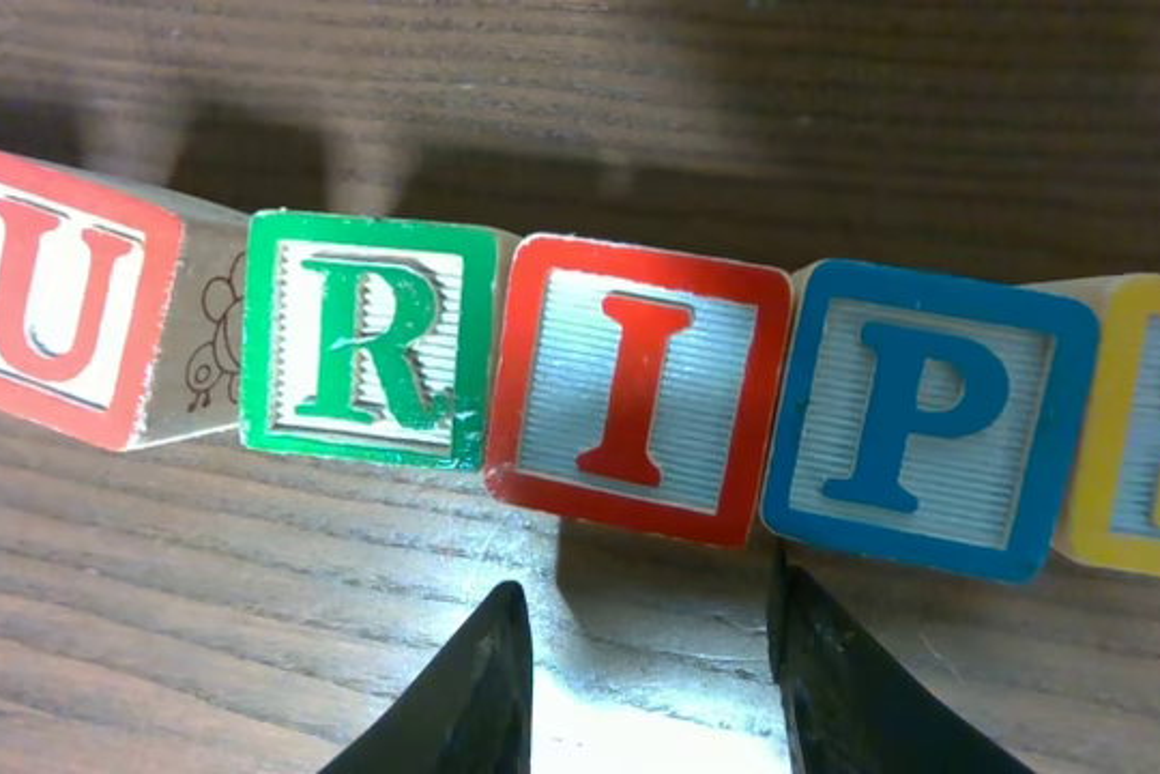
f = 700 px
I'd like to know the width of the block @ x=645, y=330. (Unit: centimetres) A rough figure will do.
3 centimetres
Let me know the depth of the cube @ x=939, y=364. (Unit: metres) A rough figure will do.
0.07 metres
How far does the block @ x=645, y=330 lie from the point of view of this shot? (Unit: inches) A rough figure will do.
3 inches
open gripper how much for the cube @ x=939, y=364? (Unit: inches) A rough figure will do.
1 inch
